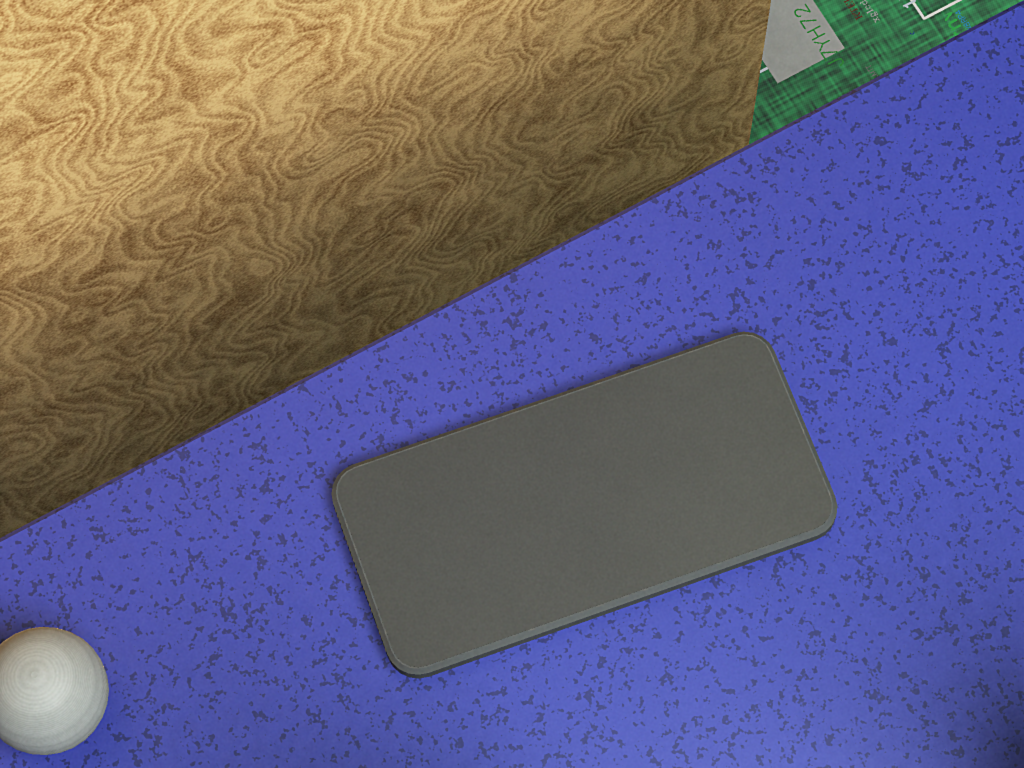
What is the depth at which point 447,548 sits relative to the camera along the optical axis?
989 mm

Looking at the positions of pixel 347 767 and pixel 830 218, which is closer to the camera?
pixel 347 767

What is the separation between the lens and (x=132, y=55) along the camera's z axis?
46.11 inches

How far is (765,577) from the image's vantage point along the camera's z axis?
3.258 ft

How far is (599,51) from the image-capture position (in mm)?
1401

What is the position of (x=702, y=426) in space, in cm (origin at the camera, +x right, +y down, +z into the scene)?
(6.2, 1.4, 100.2)

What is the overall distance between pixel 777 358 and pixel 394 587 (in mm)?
147

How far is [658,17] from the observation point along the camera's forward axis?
1.402 meters

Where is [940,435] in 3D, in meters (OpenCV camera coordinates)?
(0.140, 0.017, 1.009)

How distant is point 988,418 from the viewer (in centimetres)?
101.1

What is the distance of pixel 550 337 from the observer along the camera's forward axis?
1.022 meters

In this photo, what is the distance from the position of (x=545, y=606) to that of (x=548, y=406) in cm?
6.7

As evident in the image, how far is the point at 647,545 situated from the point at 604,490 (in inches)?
0.90

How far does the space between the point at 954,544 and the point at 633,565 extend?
10.5 cm

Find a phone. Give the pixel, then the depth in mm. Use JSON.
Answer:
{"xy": [582, 504], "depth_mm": 993}

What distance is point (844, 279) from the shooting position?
1028 mm
